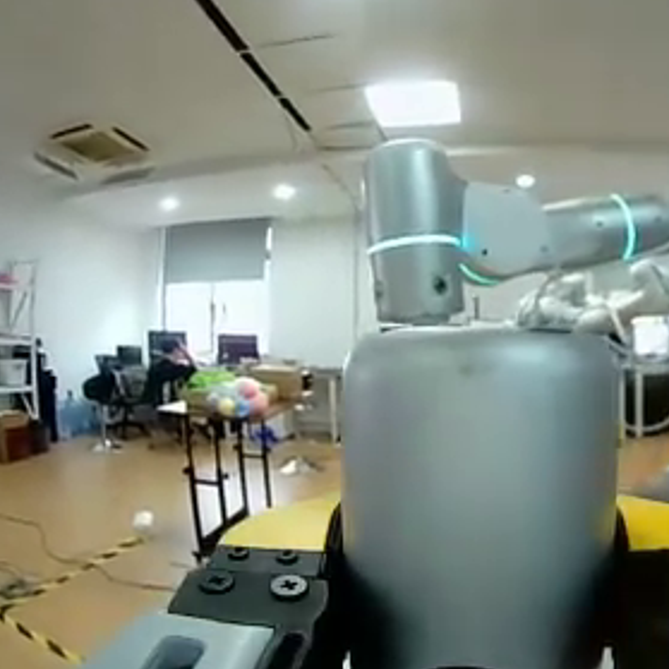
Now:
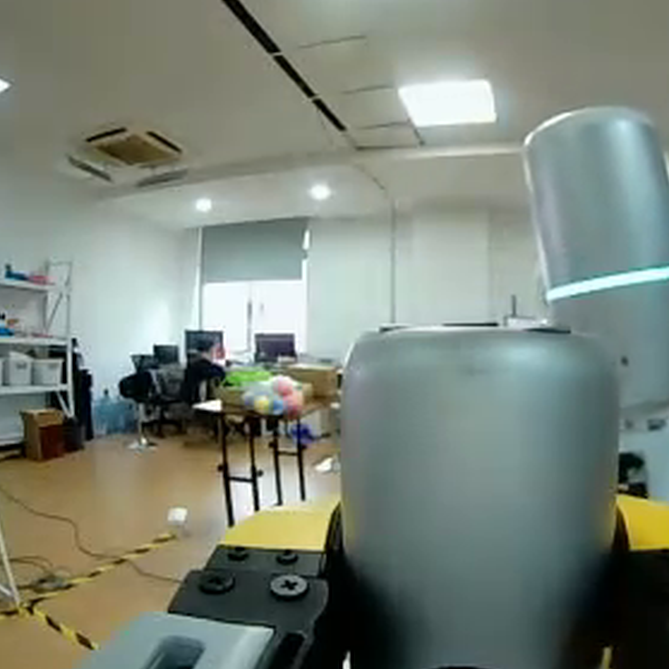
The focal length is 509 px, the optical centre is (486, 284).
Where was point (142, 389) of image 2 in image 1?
[106, 390]
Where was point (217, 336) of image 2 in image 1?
[180, 337]
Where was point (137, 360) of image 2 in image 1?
[101, 361]
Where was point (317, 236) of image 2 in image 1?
[280, 236]
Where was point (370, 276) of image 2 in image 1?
[332, 277]
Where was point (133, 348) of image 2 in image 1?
[96, 349]
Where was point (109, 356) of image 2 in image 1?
[71, 356]
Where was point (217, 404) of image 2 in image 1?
[181, 405]
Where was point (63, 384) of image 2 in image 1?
[28, 385]
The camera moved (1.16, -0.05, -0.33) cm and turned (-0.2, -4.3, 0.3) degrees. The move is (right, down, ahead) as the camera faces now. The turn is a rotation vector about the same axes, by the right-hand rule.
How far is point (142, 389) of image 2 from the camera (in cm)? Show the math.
In image 1: (106, 390)
Lens distortion: too large to triangulate
Depth by eye ~ 381.0 cm
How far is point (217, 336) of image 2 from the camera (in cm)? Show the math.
In image 1: (180, 337)
Lens distortion: too large to triangulate
Depth by eye ~ 488.1 cm
